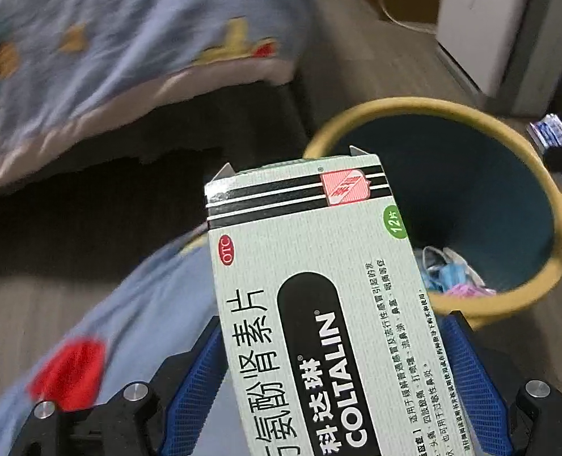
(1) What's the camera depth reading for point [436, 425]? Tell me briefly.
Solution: The camera is separated from point [436, 425] by 8.9 centimetres.
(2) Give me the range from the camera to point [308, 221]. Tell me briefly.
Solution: The camera sees point [308, 221] at a depth of 12.2 centimetres.
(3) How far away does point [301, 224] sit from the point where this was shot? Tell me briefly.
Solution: Point [301, 224] has a depth from the camera of 12.2 centimetres.
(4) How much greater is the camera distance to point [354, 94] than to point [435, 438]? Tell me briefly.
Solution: The depth of point [354, 94] exceeds that of point [435, 438] by 74.3 centimetres.
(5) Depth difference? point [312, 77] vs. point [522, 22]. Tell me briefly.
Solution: The range offset of point [312, 77] beyond point [522, 22] is 35.2 centimetres.
